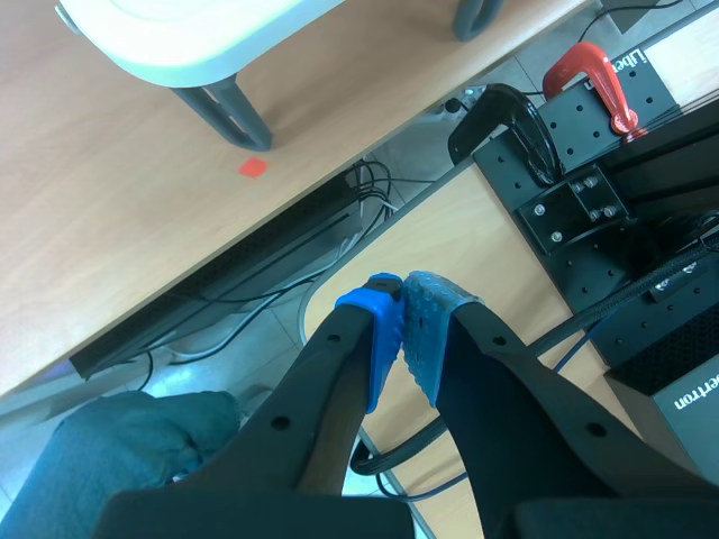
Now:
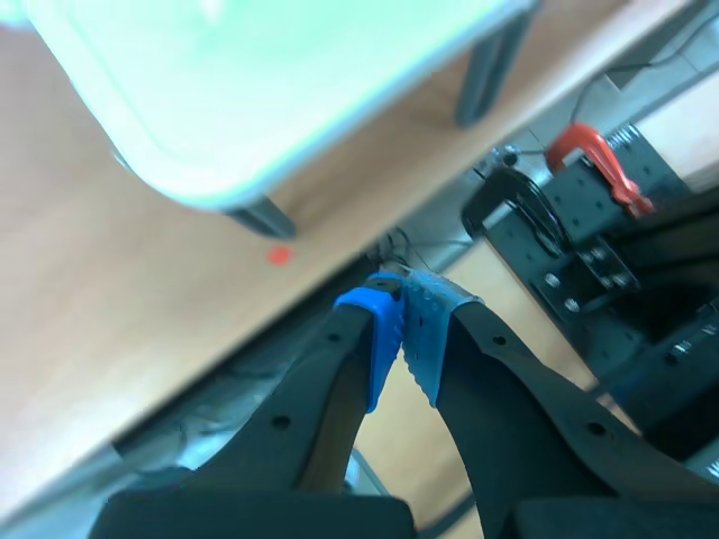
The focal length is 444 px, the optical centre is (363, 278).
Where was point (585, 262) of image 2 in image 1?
[575, 192]
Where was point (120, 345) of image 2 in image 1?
[77, 257]
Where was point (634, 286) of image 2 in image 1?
[623, 218]
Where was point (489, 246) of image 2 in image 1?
[477, 171]
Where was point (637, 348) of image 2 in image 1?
[617, 285]
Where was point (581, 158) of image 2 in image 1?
[582, 81]
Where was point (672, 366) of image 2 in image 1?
[649, 304]
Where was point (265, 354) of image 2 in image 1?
[235, 279]
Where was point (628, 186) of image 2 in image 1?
[629, 117]
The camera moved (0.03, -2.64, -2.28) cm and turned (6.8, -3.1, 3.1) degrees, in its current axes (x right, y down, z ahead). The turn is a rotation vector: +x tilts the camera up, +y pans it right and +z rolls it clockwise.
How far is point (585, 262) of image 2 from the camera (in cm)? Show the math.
In image 1: (575, 192)
Lens distortion: small
With the camera's turn undone = (575, 192) rotated by (-6.8, 3.1, -3.1) degrees = (598, 232)
Shift in y = 232 - 262 = -30 px
Pixels from centre = 232 - 278 = -46 px
Depth = (focal length × move down - pixels from centre × move ahead) / shift = (444 × (-2.64) - (-46) × (-2.28)) / (-30) = (-1172.16 - 104.88) / (-30) = -1277.04 / (-30) = 42.6 cm
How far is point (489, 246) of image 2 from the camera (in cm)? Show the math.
In image 1: (477, 171)
Lens distortion: small
With the camera's turn undone = (477, 171) rotated by (-6.8, 3.1, -3.1) degrees = (496, 218)
Shift in y = 218 - 246 = -28 px
Pixels from centre = 218 - 278 = -60 px
Depth = (focal length × move down - pixels from centre × move ahead) / shift = (444 × (-2.64) - (-60) × (-2.28)) / (-28) = (-1172.16 - 136.8) / (-28) = -1308.96 / (-28) = 46.7 cm
